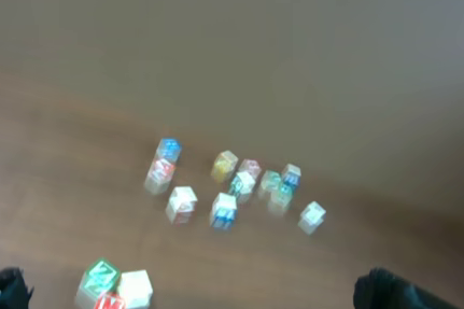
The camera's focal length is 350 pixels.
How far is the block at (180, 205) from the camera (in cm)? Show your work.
True span ≈ 5.9 cm
Opposite edges: (175, 223), (187, 186)
Span in the image = sqrt((187 - 175)^2 + (223 - 186)^2) = 39 px
Distance from the camera = focal length * true span / span in the image = 350 * 5.9 / 39 = 52.9 cm
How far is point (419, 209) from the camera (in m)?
0.90
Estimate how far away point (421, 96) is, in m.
0.72
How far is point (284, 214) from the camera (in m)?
0.64
